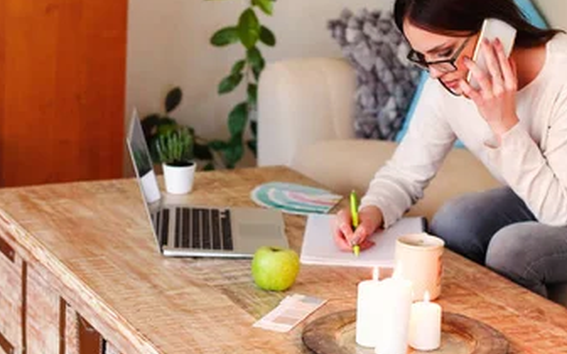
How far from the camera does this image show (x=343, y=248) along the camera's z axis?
245 centimetres

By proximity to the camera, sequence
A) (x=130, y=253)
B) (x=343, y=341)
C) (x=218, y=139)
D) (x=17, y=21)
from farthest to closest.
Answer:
(x=218, y=139)
(x=17, y=21)
(x=130, y=253)
(x=343, y=341)

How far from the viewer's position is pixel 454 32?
231cm

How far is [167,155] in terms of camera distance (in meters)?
3.75

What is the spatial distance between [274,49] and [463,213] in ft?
5.03

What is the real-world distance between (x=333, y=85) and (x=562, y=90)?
1269mm

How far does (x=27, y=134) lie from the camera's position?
3398mm

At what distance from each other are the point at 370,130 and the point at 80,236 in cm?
128

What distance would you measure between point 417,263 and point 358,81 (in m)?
1.48

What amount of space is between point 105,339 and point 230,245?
0.31m

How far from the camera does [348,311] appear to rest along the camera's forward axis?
2.14 metres

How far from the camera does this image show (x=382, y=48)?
11.9 ft

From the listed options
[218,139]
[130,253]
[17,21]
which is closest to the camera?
[130,253]

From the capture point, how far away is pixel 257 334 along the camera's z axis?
2.05m

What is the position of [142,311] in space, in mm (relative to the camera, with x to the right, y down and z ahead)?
(-212, 202, 2131)

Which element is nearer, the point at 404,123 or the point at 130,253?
the point at 130,253

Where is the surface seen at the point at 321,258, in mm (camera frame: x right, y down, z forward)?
(64, 138, 2403)

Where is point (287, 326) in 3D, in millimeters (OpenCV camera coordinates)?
(6, 219, 2087)

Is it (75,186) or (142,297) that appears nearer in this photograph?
(142,297)

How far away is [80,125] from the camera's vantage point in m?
3.45

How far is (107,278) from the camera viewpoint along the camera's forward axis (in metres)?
2.27

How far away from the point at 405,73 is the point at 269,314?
1.59 metres
